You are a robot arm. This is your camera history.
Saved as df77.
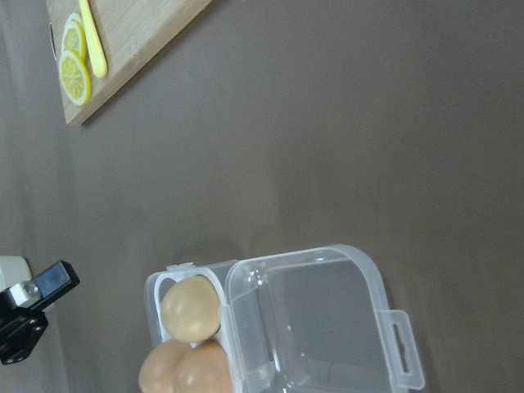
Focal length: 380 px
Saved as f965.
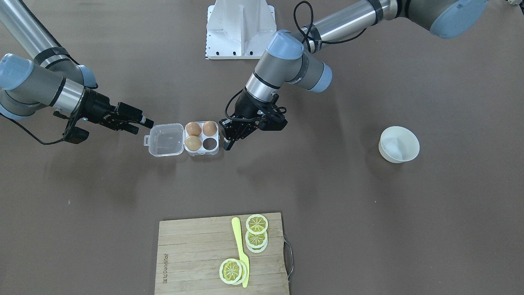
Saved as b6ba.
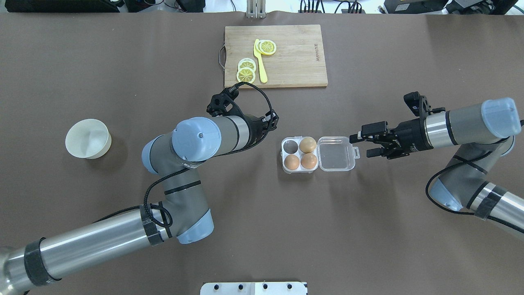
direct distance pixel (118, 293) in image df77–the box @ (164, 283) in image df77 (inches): 6.5
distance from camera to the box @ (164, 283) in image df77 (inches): 12.3
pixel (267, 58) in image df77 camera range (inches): 9.9
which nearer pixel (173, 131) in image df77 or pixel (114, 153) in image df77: pixel (173, 131) in image df77
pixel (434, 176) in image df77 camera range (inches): 7.2
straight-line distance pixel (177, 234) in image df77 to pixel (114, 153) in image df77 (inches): 5.5
